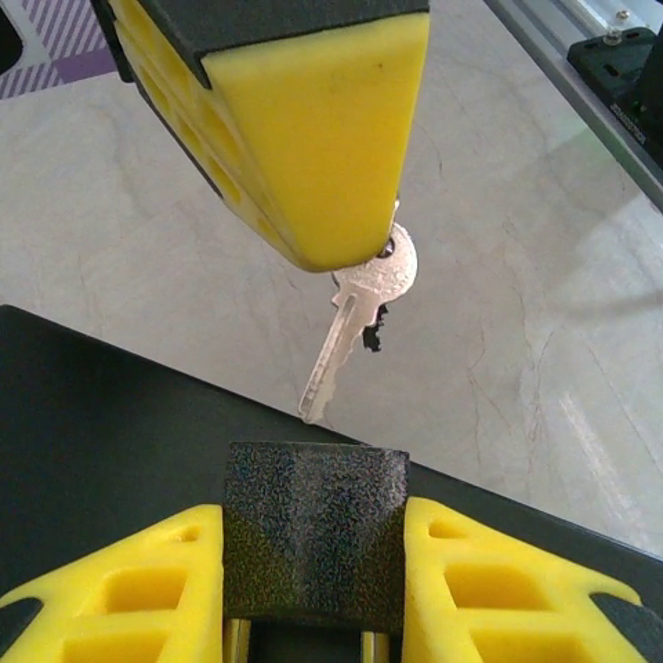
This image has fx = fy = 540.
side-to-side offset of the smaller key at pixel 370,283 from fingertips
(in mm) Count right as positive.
10
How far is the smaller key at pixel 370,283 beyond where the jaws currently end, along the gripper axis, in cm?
2.3
